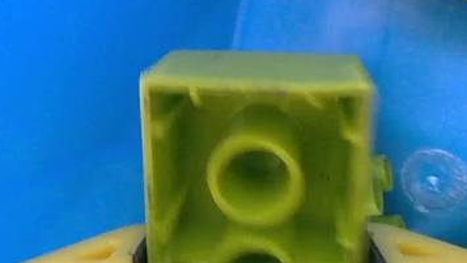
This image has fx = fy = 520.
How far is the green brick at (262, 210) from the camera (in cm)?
7.7
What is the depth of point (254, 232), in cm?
8.0
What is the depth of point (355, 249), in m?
0.077
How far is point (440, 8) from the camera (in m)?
0.129
